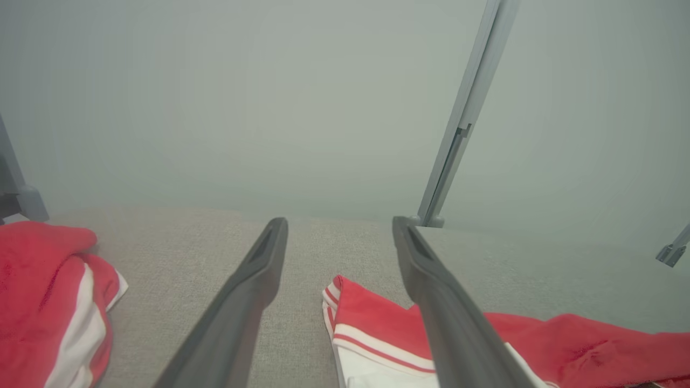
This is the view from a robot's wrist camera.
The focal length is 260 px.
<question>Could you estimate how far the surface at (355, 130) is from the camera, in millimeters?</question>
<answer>608 millimeters</answer>
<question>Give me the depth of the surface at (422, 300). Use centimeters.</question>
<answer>7.7 centimeters</answer>
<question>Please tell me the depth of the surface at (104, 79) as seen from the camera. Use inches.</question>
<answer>19.3 inches</answer>
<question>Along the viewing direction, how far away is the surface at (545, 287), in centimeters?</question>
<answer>33.2 centimeters</answer>
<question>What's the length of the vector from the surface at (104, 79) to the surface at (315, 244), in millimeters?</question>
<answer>547 millimeters</answer>
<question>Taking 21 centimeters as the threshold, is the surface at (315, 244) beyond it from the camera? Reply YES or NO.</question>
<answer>YES</answer>
